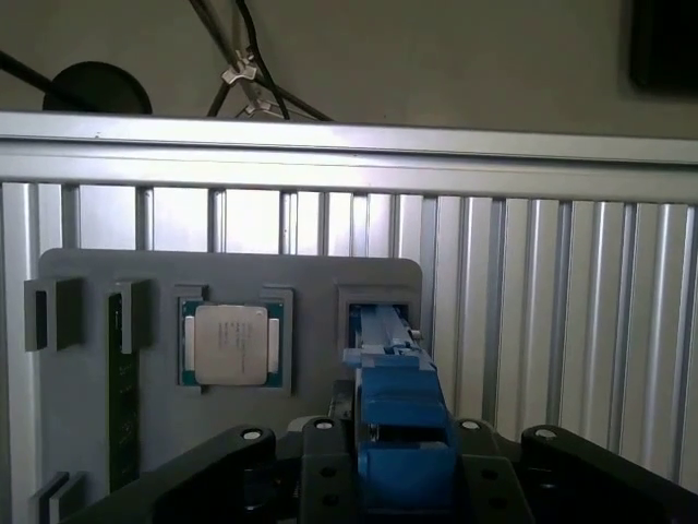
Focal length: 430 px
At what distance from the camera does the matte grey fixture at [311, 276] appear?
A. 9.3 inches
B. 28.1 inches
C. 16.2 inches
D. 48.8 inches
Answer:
A.
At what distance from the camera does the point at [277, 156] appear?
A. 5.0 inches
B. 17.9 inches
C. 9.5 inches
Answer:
C.
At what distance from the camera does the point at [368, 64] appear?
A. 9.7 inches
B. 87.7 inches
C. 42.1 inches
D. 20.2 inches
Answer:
C.
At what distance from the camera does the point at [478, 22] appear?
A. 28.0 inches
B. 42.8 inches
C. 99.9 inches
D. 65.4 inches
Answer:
B.
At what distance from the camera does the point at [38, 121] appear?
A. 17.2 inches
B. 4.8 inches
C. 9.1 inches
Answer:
C.
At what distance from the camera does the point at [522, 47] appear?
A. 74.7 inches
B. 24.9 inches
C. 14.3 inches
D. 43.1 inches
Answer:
D.
